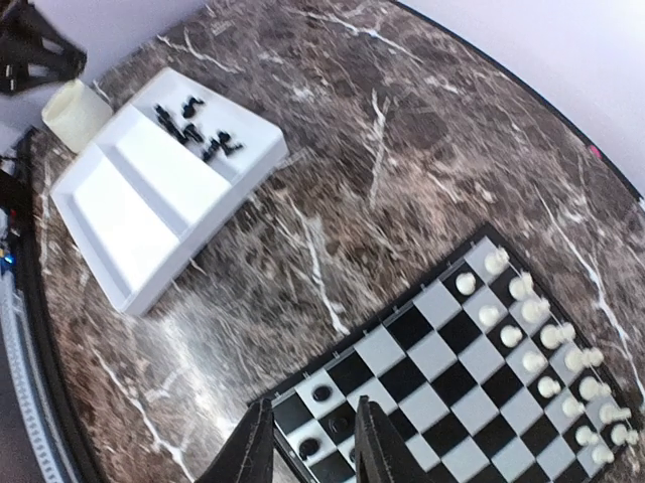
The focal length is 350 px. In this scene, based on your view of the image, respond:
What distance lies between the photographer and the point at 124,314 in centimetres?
35.7

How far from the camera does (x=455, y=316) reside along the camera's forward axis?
0.28m

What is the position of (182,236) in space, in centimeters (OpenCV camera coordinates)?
(-13.3, -0.6, 33.7)

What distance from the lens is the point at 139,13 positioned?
546 millimetres

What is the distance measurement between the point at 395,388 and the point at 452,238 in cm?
15.3

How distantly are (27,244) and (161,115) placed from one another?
0.31 meters

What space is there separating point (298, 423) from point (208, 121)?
38.2cm

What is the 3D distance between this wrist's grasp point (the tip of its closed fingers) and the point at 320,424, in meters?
0.20

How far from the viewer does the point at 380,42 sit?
43.9 cm

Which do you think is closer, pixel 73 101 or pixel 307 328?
pixel 307 328

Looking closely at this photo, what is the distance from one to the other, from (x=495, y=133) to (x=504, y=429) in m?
0.32

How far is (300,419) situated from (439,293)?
16.4cm

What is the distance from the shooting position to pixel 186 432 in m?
0.30

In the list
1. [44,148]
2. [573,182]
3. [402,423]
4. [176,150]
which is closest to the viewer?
[402,423]

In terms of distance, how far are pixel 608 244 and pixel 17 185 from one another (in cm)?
88.5

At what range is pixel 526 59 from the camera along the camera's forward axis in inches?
14.29

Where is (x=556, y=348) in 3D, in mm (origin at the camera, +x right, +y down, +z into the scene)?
(219, 96, 248)

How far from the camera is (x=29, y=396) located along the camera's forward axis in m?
0.34

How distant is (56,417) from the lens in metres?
0.32

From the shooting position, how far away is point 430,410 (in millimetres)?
255

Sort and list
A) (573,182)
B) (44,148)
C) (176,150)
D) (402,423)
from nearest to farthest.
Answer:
1. (402,423)
2. (573,182)
3. (176,150)
4. (44,148)

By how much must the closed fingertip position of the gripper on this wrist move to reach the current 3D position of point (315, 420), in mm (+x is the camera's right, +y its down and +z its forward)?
(2, 100, 176)

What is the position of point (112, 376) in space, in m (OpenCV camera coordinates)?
(-0.231, 0.155, 0.332)

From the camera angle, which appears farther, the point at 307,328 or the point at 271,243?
the point at 271,243

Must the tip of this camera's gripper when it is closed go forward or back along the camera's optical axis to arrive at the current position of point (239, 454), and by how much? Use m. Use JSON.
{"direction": "back", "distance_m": 0.027}

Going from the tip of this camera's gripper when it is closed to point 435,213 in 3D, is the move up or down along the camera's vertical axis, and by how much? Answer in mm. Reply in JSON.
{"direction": "up", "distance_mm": 81}

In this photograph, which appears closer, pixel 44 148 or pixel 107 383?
pixel 107 383
